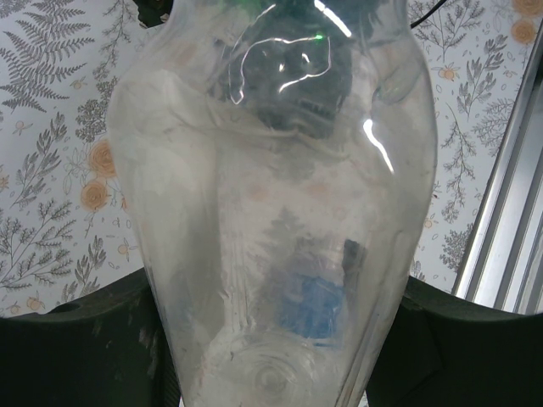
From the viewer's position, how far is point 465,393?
0.060 m

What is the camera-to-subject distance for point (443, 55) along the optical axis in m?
0.370

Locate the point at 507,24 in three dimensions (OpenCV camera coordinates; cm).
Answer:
(27.4, -20.6, 37.7)

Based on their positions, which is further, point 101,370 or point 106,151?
point 106,151

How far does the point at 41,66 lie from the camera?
0.365m

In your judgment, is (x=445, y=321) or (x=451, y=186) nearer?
(x=445, y=321)

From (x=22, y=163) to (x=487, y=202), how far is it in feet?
1.613

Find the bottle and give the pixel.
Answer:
(271, 195)

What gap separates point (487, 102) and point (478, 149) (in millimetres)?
57

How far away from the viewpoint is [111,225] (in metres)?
0.338

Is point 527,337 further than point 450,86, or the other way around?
point 450,86

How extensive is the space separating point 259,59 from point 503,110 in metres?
0.299

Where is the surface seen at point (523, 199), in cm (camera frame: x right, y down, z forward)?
(26.8, -0.5, 34.6)

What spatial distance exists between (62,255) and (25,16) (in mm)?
277

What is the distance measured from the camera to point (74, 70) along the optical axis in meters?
0.364

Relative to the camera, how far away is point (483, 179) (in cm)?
34.9

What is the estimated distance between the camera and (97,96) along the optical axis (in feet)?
1.180

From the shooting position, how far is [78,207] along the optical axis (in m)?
0.341
